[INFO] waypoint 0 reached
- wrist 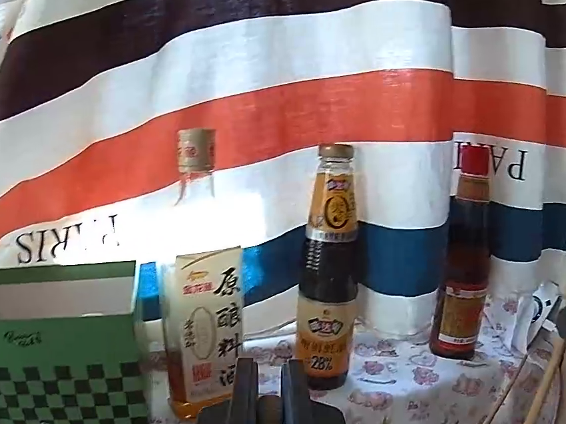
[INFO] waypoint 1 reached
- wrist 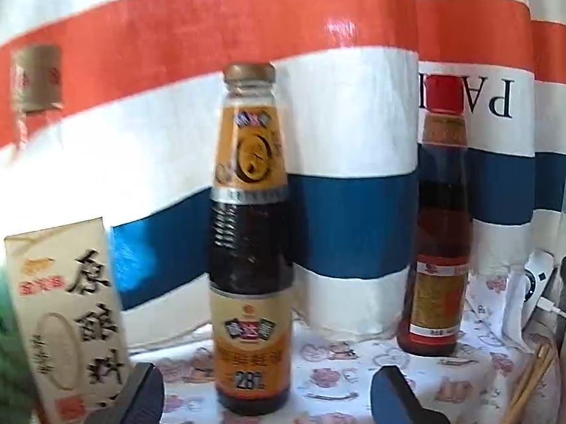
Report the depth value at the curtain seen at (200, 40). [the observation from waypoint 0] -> around 308 mm
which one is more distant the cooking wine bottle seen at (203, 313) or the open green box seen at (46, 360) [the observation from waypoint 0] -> the cooking wine bottle
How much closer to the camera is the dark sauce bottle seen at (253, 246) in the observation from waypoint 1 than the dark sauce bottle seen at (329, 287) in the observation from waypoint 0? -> 125 mm
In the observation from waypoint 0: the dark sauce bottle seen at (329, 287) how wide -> around 51 mm
